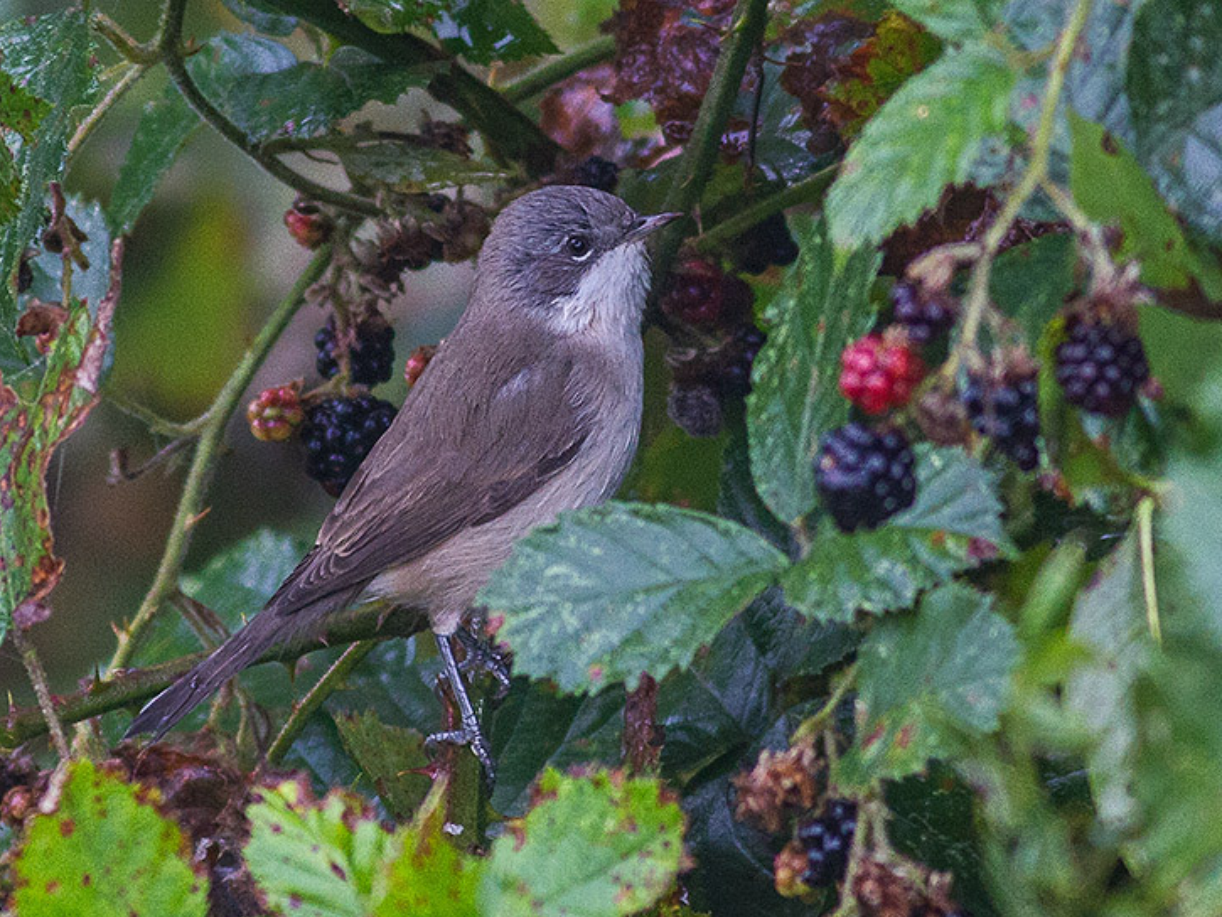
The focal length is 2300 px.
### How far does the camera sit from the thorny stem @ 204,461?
I'd estimate 374 mm.

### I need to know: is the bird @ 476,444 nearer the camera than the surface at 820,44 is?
nope

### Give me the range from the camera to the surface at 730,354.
The surface at 730,354 sits about 350 mm away.

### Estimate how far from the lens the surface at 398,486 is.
436 mm, roughly.

